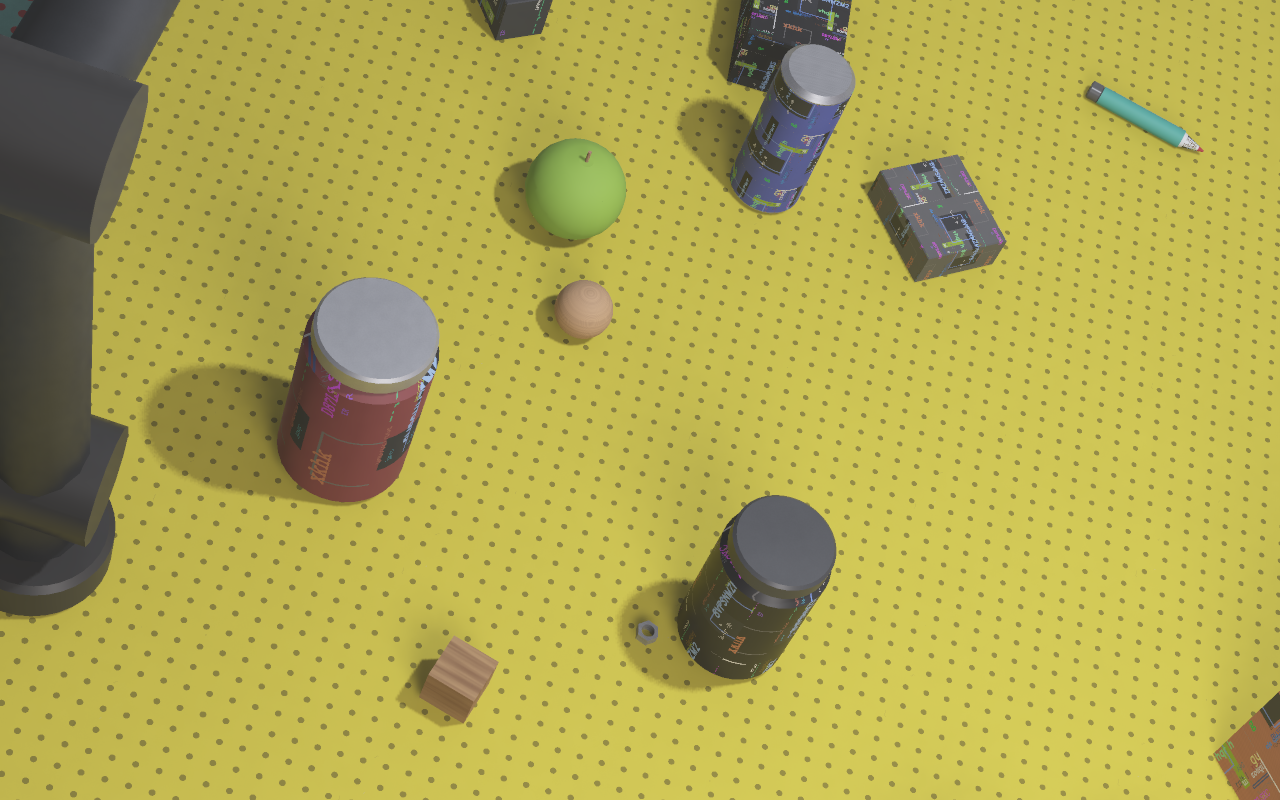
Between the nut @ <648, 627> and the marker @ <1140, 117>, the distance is 0.6 meters.
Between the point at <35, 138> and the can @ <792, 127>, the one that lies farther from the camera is the can @ <792, 127>.
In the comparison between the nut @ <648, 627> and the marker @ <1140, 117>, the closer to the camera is the nut.
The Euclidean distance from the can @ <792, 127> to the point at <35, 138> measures 0.8 meters.
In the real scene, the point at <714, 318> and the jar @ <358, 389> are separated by 0.3 meters, point to point.
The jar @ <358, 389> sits 1.5 meters from the camera.
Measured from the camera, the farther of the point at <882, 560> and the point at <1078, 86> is the point at <1078, 86>.
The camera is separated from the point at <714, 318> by 1.8 meters.
